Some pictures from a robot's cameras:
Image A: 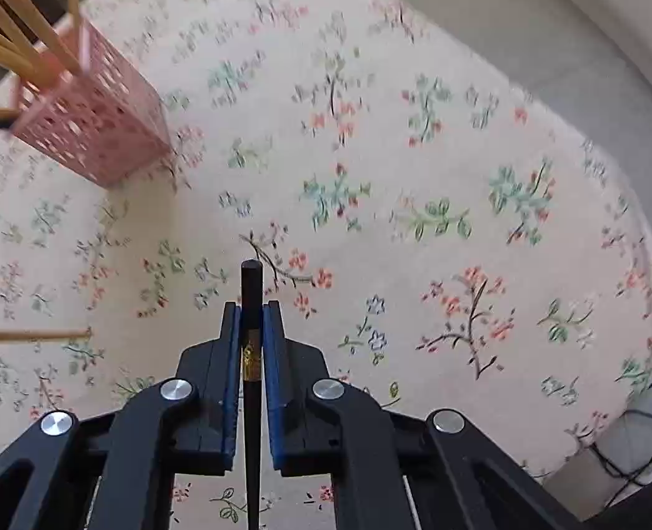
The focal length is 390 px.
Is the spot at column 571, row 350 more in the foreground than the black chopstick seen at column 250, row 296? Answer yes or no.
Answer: no
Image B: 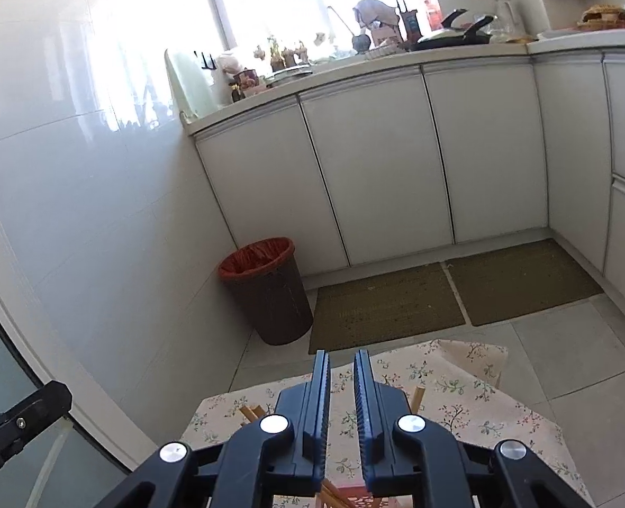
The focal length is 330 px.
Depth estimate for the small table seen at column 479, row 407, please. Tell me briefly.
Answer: Estimated at 14.9 inches.
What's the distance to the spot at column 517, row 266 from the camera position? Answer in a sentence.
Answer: The spot at column 517, row 266 sits about 40.1 inches away.
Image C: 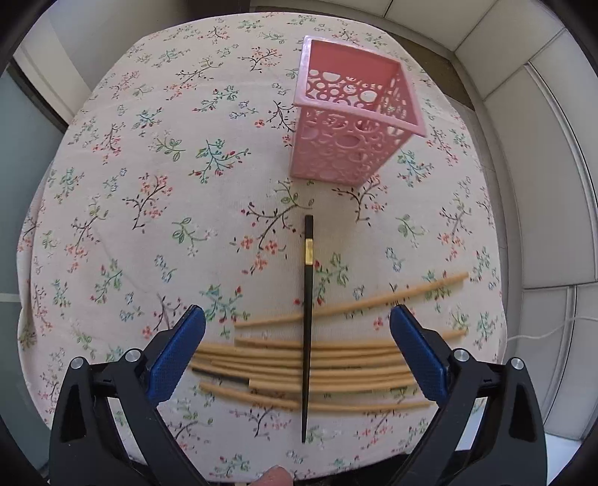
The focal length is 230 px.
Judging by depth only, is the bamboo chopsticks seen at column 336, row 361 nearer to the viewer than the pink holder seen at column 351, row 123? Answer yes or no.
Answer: no
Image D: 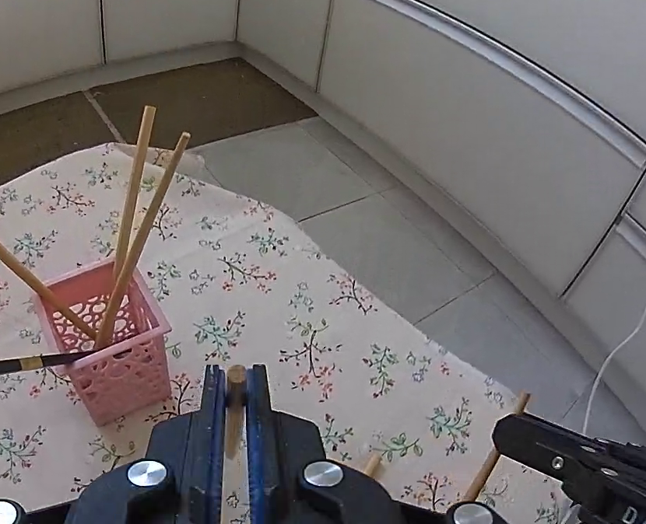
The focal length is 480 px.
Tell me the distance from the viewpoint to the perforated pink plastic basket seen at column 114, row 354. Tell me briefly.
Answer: 10.7 inches or so.
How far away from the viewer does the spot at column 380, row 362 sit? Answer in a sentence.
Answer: It's about 16.8 inches away.
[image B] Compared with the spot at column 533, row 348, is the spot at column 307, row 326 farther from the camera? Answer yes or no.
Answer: yes
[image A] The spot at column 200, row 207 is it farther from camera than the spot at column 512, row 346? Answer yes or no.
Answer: yes
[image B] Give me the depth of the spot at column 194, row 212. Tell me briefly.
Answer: Maybe 40.2 inches.
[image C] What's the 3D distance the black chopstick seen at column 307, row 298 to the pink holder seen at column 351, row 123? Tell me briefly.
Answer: Somewhere around 5.1 inches.
